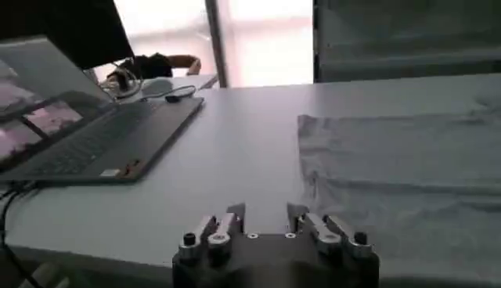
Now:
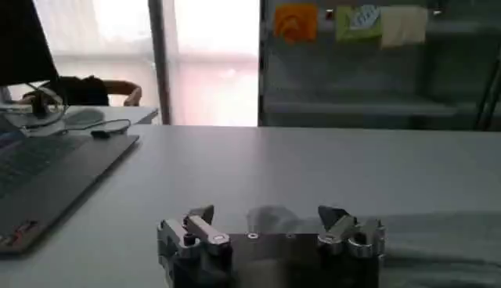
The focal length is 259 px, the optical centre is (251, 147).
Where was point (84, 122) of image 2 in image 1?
[158, 91]
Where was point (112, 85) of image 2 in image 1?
[175, 60]
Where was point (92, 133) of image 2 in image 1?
[166, 98]
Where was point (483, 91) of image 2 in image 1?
out of view
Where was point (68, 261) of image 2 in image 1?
[164, 186]
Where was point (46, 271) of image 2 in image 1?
[151, 191]
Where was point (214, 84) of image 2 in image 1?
[268, 49]
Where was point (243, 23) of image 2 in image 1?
out of view
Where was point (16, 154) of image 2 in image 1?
[115, 117]
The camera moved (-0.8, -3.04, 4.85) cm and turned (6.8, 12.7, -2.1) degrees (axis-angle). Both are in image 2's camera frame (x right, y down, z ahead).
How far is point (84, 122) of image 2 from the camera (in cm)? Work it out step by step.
In image 1: (158, 91)
Lens distortion: small
Without the rotation = (158, 91) rotated by (-6.8, -12.7, 2.1) degrees = (91, 113)
Shift in y = 113 - 122 = -9 px, too small to triangulate
Depth by eye ≈ 71.5 cm
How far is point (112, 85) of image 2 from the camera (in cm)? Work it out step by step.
In image 1: (175, 60)
Lens distortion: small
Without the rotation = (175, 60) rotated by (-6.8, -12.7, 2.1) degrees = (114, 83)
Shift in x = 114 - 112 = 2 px, too small to triangulate
Depth by eye ≈ 169.9 cm
